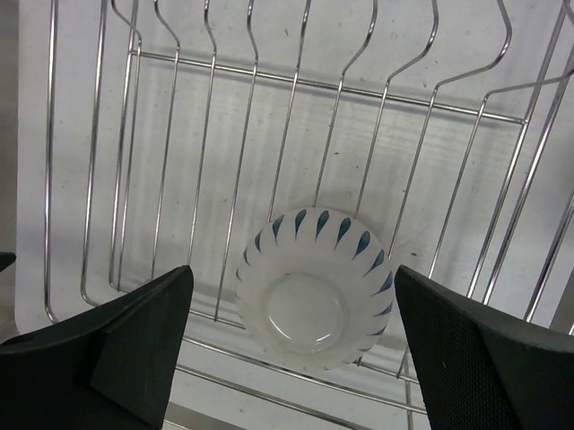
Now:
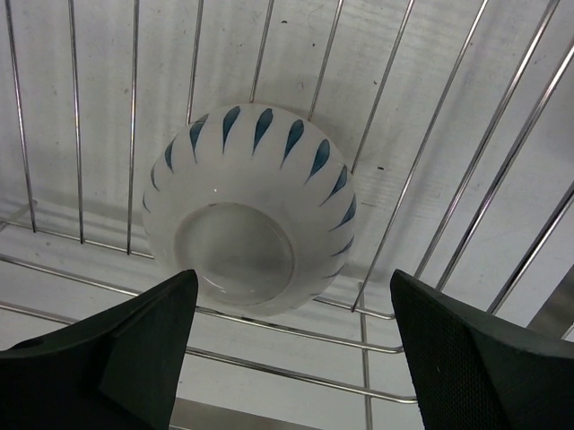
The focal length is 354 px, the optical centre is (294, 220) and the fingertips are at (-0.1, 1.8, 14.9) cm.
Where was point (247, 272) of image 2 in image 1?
[310, 326]
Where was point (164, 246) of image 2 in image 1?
[251, 306]
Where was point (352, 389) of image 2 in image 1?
out of view
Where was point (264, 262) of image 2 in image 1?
[323, 318]
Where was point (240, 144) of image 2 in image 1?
[307, 233]
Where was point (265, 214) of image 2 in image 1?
[325, 281]
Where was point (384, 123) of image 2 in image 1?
[413, 219]
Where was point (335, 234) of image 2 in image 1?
[376, 299]
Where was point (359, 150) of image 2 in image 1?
[393, 239]
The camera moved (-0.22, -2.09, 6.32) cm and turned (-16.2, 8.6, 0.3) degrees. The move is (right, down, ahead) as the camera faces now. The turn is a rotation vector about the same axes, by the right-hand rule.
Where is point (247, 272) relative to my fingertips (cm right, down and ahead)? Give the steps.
In image 1: (310, 326)
Lens distortion: small
Corrected for the turn = (310, 326) rotated by (16.2, -8.6, -0.3) degrees = (257, 223)
Disparity in y = 223 - 272 = -49 px
Pixels from centre = 223 - 220 = 3 px
Depth = (focal length * move down - pixels from centre * move ahead) / disparity = (354 * (-2.09) - 3 * 6.32) / (-49) = (-739.86 - 18.96) / (-49) = -758.82 / (-49) = 15.5 cm
Right of the camera = (x - centre x) * depth / focal length = (247 - 294) * 15.5 / 354 = -2.1 cm
Down from the camera = (y - centre y) * depth / focal length = (272 - 220) * 15.5 / 354 = 2.3 cm
Offset = (right, down, depth) - fingertips = (-2.1, 2.3, 15.5) - (-0.1, 1.8, 14.9) = (-2.0, 0.5, 0.6) cm
Between the fingers? yes
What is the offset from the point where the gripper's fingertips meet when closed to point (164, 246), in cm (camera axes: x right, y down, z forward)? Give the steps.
In image 1: (251, 306)
Lens distortion: small
Corrected for the turn = (251, 306) rotated by (16.2, -8.6, -0.3) degrees = (198, 205)
Disparity in y = 205 - 246 = -41 px
Pixels from centre = 205 - 220 = -15 px
Depth = (focal length * move down - pixels from centre * move ahead) / disparity = (354 * (-2.09) - (-15) * 6.32) / (-41) = (-739.86 - (-94.8)) / (-41) = -645.06 / (-41) = 15.7 cm
Right of the camera = (x - centre x) * depth / focal length = (164 - 294) * 15.7 / 354 = -5.8 cm
Down from the camera = (y - centre y) * depth / focal length = (246 - 220) * 15.7 / 354 = 1.2 cm
Offset = (right, down, depth) - fingertips = (-5.8, 1.2, 15.7) - (-0.1, 1.8, 14.9) = (-5.7, -0.6, 0.8) cm
Between the fingers? no
